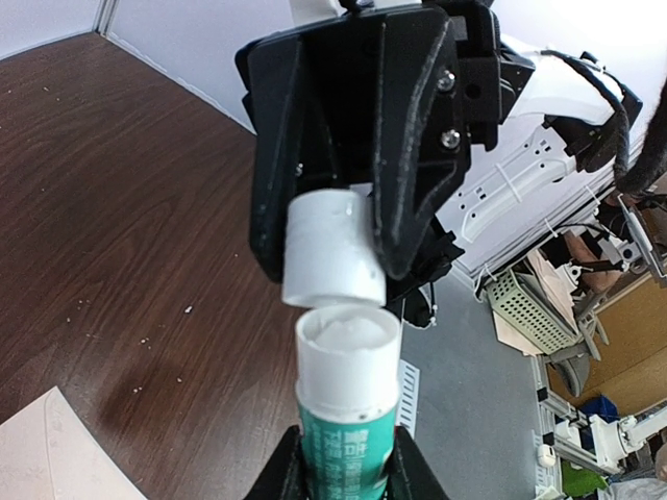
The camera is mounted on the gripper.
The distance from the camera to the surface at 272,410 comes out to 32.7 cm.
By my estimate, the surface at 599,370 is 204.5 cm from the camera.
Between the surface at 631,377 and the surface at 306,272, the one lying at greater depth is the surface at 631,377.
